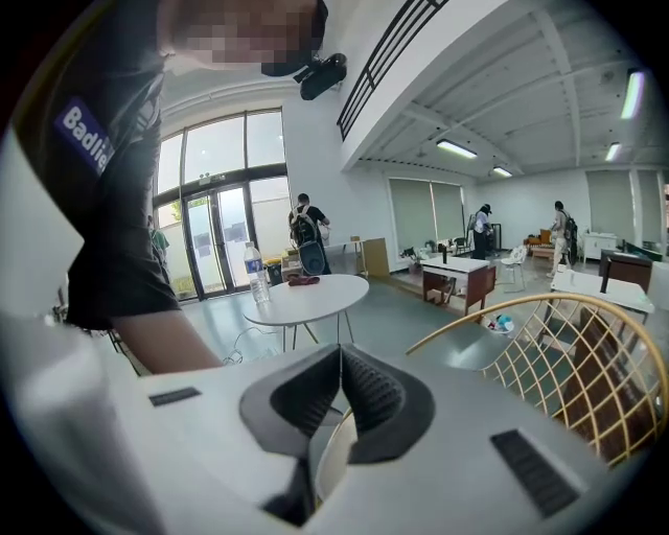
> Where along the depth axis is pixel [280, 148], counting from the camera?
2998 mm from the camera.
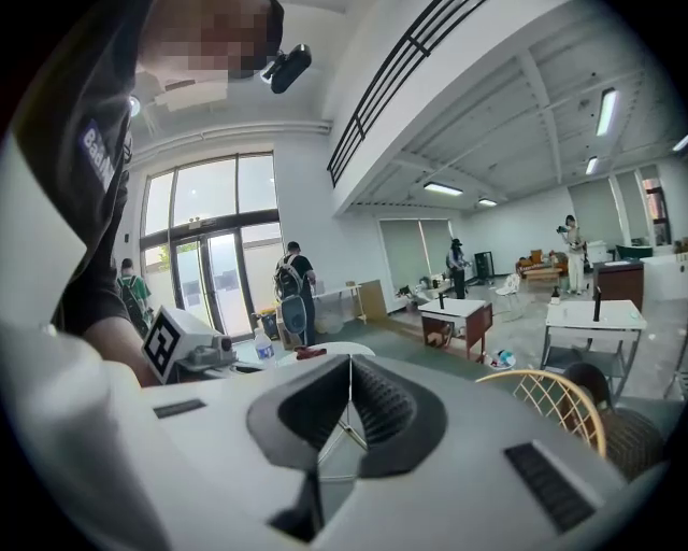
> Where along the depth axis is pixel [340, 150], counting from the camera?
2884 mm from the camera.
